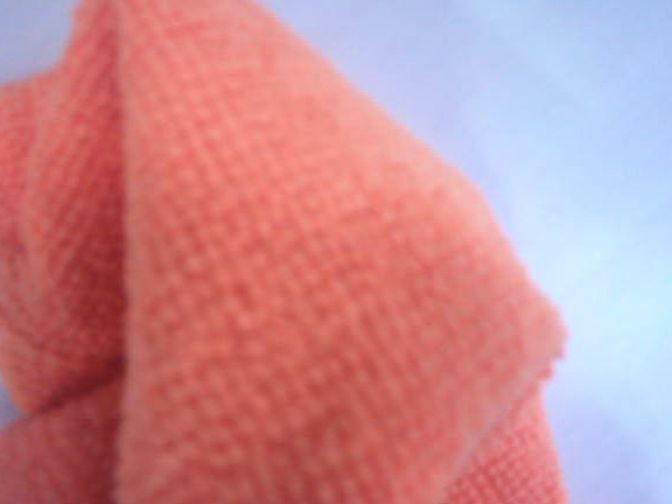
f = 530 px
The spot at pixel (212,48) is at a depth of seven centimetres.
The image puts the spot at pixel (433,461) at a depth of seven centimetres.
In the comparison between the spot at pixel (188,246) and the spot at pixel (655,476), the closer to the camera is the spot at pixel (188,246).
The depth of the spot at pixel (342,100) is eight centimetres.
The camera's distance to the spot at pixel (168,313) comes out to six centimetres.
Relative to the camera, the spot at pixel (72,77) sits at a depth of seven centimetres.
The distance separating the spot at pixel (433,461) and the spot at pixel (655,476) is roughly nine centimetres.
